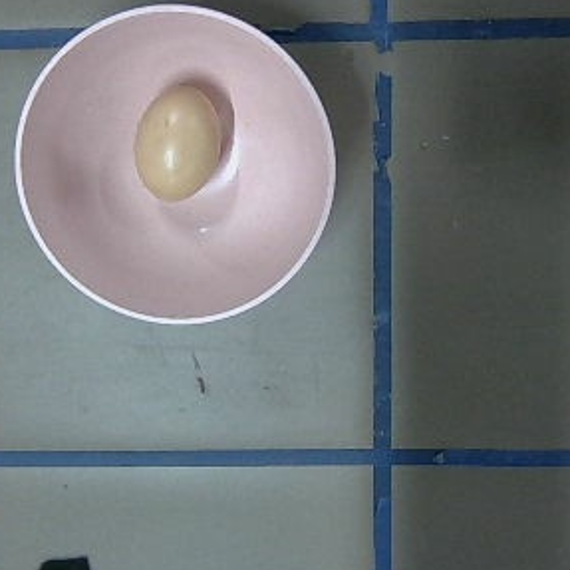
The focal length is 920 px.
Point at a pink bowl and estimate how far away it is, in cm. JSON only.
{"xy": [203, 257], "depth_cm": 44.7}
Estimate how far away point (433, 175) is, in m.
0.45
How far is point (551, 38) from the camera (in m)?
0.44
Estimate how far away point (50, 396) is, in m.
0.49
